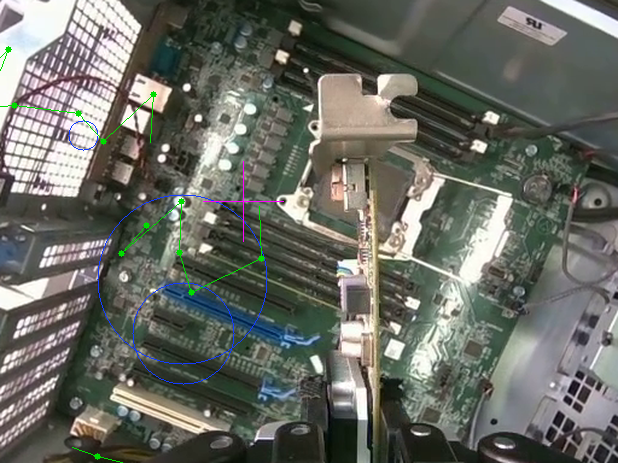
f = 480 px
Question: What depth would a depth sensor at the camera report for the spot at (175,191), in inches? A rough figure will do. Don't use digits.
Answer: thirteen inches

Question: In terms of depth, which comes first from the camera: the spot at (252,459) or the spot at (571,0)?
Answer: the spot at (252,459)

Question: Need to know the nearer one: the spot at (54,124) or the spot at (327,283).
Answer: the spot at (54,124)

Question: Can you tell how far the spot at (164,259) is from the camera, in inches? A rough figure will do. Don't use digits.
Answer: thirteen inches

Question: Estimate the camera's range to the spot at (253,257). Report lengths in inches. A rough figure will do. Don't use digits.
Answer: thirteen inches

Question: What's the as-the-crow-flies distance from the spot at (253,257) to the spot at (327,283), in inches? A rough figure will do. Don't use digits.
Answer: two inches

